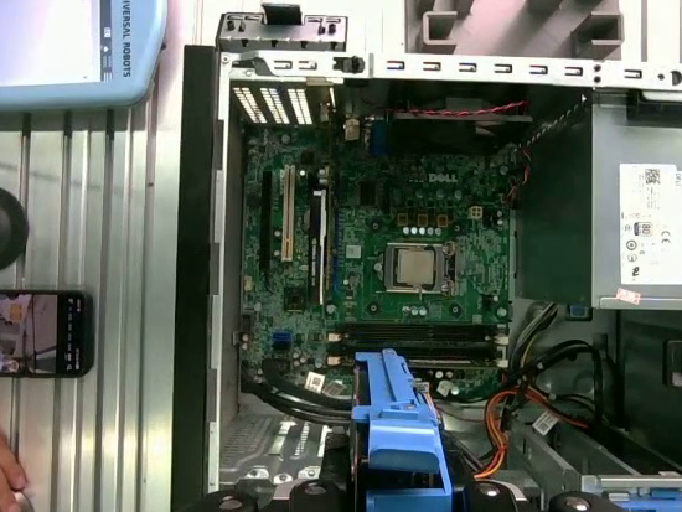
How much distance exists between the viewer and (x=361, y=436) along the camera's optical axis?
12.7 centimetres

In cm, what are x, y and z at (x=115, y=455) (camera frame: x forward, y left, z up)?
(46.4, 21.1, -18.7)

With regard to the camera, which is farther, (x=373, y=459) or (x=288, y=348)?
(x=288, y=348)

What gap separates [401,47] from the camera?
47.2cm

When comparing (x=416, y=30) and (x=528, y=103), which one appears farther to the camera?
(x=416, y=30)

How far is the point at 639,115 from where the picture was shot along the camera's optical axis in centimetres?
30.3

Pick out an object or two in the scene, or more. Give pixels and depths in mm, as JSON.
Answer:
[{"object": "carrier", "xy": [398, 435], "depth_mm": 119}, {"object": "phone", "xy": [29, 334], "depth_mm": 455}, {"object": "motherboard", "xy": [388, 242], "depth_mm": 445}]

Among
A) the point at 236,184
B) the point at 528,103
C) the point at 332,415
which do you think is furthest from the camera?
the point at 236,184

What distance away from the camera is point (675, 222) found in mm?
303

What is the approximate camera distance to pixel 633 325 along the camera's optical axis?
1.387 feet

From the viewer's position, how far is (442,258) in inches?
17.23

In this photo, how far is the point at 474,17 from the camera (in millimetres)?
463

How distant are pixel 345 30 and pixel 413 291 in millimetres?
223

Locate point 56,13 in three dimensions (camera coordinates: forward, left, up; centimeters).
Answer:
(44.6, 25.3, 21.6)

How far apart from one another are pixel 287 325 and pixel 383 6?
0.319 metres

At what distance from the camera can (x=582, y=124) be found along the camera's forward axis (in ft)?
1.055

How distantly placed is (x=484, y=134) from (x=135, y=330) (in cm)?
35.5

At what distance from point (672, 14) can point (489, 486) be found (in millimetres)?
552
